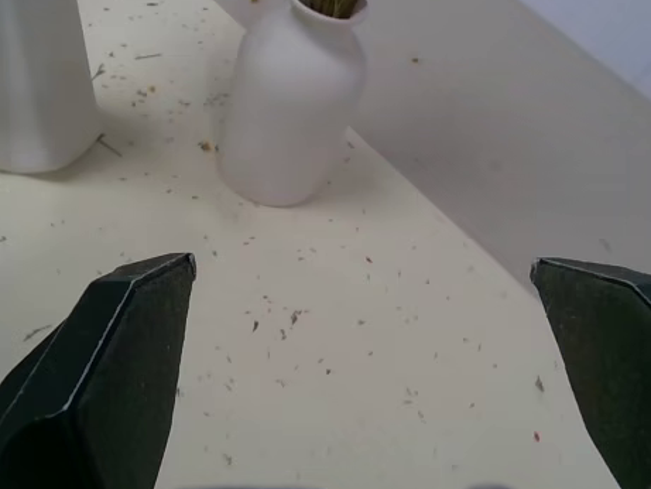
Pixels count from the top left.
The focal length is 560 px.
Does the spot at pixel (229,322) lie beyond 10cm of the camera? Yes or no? Yes
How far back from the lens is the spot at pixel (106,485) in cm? 6.4cm
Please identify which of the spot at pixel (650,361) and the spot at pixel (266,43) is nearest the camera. The spot at pixel (650,361)
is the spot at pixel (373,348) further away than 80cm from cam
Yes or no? No
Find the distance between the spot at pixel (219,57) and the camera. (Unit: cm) 44.9cm
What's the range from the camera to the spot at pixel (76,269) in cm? 30.6cm
